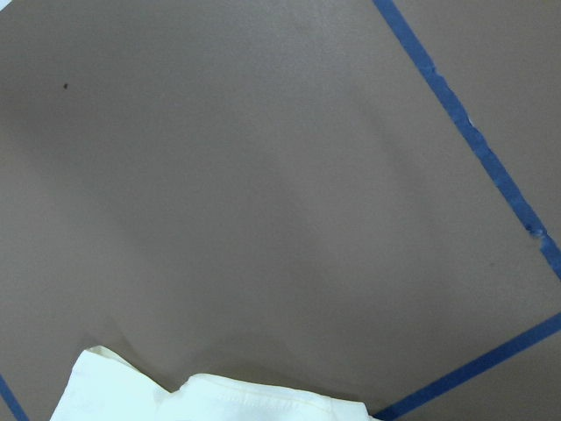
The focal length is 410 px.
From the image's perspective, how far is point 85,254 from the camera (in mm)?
307

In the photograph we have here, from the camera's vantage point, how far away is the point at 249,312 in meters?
0.288

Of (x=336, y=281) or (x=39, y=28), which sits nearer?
(x=336, y=281)

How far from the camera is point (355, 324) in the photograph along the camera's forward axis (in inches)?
10.90

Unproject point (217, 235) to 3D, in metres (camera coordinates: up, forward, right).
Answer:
(-0.019, 0.289, -0.046)

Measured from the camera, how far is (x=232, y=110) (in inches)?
11.14

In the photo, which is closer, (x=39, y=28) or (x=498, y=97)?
(x=498, y=97)

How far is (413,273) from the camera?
0.269 meters

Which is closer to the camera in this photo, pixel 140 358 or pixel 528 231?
pixel 528 231

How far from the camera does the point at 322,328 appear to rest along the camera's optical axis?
281mm

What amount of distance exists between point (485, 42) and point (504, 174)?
0.276ft

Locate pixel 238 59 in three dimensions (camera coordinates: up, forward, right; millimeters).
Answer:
(104, 280, -30)

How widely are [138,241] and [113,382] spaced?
10.8cm

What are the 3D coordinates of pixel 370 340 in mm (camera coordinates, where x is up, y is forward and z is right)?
(-90, 276, 60)

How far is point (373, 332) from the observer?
27.5 cm

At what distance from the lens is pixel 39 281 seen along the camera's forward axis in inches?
12.39

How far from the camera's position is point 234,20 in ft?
0.916

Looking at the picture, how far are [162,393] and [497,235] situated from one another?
255 mm

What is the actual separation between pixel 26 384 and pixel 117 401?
8.2 cm

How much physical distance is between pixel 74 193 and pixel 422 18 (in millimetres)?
274

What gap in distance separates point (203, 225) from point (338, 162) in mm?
105
